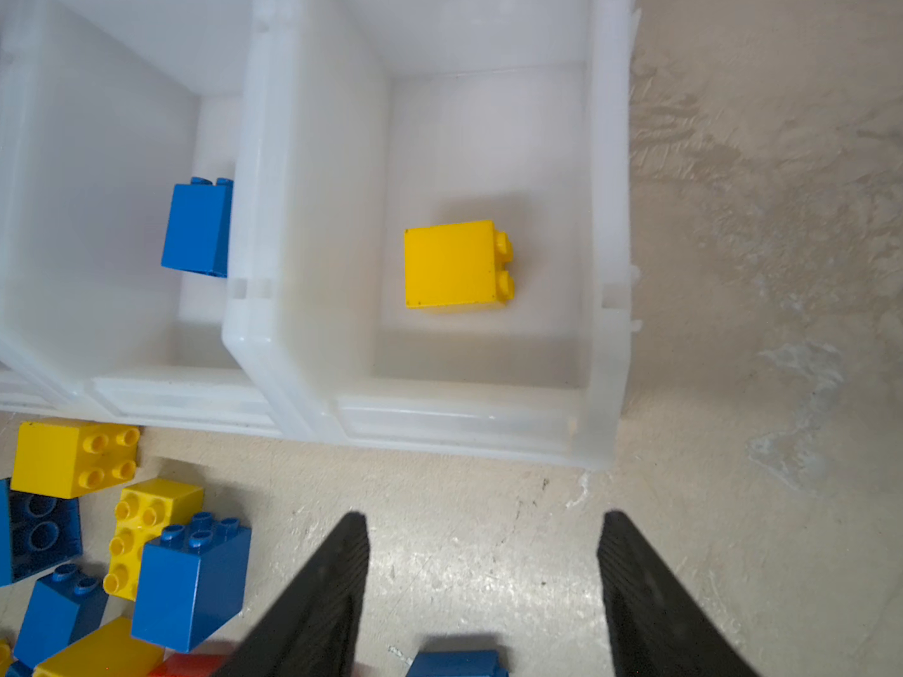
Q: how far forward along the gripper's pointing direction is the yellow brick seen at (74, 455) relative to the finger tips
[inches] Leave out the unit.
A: 3.8
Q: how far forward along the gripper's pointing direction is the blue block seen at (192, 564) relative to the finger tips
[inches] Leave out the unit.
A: 2.4
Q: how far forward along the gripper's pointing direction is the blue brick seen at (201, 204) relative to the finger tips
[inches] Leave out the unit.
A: 5.5
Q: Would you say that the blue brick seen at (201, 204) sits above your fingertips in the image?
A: yes
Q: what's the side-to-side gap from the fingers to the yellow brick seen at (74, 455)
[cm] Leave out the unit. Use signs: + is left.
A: 19.9
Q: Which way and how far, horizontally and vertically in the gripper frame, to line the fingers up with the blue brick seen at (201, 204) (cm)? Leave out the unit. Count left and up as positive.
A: (13.1, 3.3)
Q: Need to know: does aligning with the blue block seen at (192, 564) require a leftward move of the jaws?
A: yes
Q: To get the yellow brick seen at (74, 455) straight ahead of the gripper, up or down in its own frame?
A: down
